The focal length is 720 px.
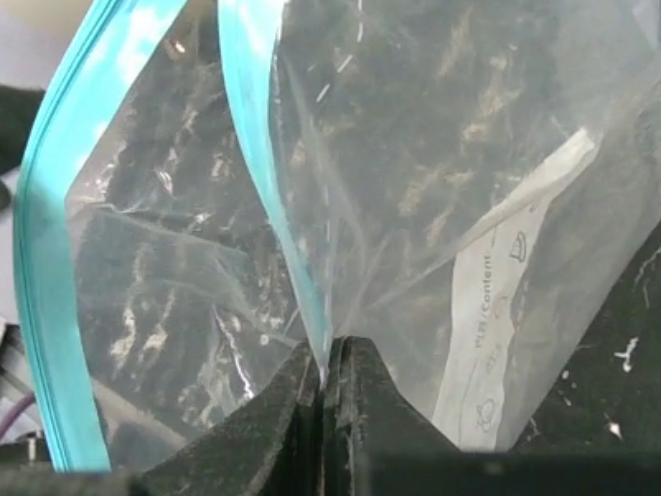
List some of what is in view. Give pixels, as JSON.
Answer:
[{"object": "zipper", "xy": [271, 196]}]

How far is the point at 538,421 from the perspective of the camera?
337 millimetres

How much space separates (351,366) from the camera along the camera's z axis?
0.12 meters

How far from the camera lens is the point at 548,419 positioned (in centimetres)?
33.5

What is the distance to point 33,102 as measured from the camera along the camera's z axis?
0.678 ft

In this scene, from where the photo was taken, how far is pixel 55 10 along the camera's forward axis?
1.690ft

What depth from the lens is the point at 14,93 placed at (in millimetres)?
206

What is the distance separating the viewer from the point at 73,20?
0.53 meters
